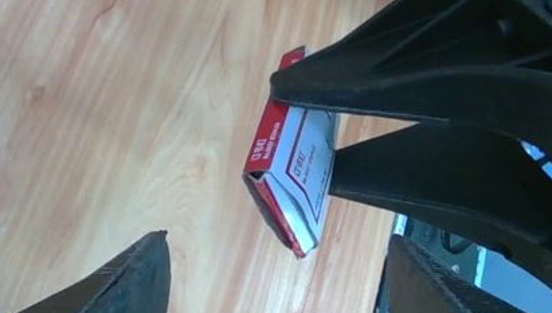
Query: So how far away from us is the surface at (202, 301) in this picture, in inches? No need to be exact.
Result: The depth is 12in.
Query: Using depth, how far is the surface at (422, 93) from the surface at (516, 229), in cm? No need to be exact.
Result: Looks like 5cm.
